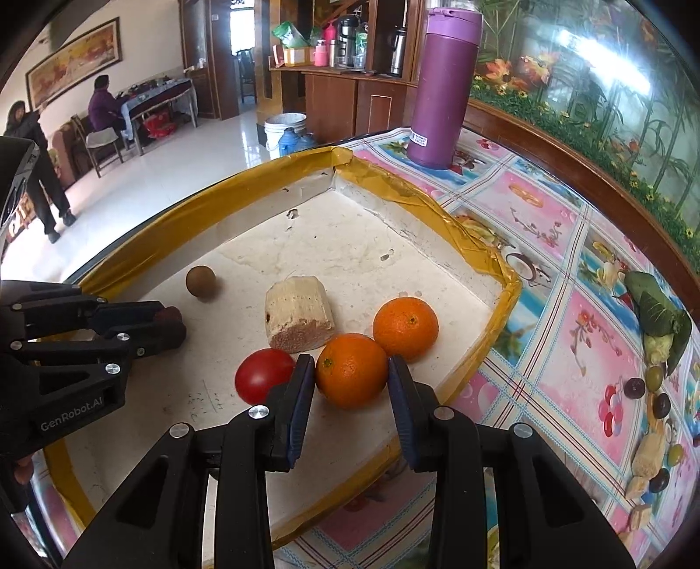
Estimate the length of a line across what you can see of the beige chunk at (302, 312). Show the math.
Actual size ≈ 3.4 cm
Edge pixels: (265, 322), (329, 305)
Apparent size = √((329 - 265)² + (322 - 305)²) = 66 px
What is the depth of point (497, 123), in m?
0.806
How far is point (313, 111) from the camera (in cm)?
130.1
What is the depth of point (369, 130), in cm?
120.2
